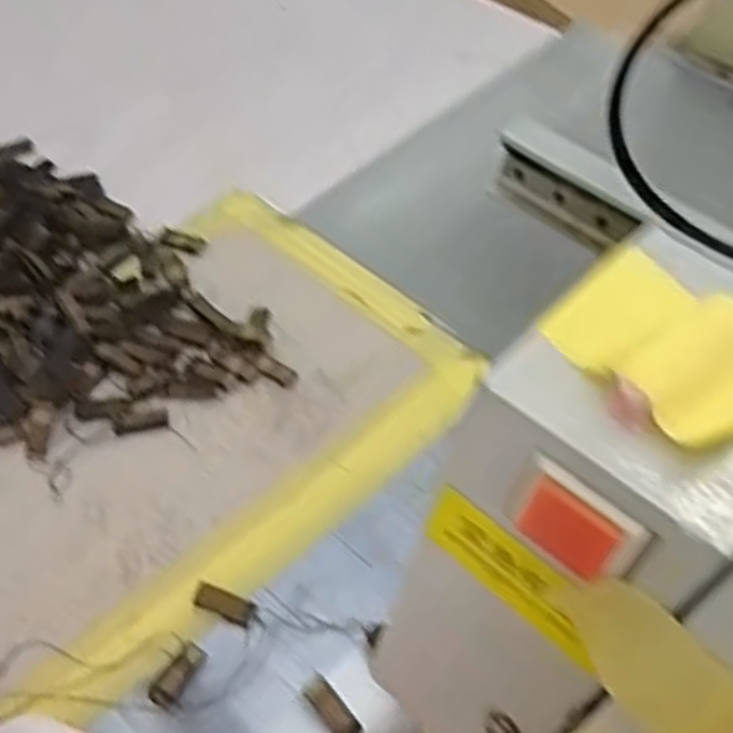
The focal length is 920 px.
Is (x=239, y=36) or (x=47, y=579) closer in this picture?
(x=47, y=579)

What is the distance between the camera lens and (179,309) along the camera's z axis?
464 millimetres

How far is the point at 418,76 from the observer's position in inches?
25.49

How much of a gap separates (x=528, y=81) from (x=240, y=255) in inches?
10.08

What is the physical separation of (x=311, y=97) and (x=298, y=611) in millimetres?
391

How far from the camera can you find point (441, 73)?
647 millimetres

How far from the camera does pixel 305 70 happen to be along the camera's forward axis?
0.66 metres

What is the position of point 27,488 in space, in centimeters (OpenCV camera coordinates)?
(-15.1, 5.5, 38.9)

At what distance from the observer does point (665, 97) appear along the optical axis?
0.71m

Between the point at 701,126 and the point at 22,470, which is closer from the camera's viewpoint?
the point at 22,470

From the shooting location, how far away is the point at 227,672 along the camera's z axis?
35.3 cm

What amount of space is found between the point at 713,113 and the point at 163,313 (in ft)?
1.47

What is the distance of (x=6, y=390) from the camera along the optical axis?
1.358ft

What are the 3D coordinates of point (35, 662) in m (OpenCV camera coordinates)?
(-0.131, 0.117, 0.342)

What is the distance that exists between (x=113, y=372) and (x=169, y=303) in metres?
0.05

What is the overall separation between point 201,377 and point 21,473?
0.319ft

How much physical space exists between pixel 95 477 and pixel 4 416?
5.4cm

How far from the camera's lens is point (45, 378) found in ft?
1.37

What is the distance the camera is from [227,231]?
0.51 metres

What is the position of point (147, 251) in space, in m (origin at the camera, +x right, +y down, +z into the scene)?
(-0.120, -0.062, 0.491)
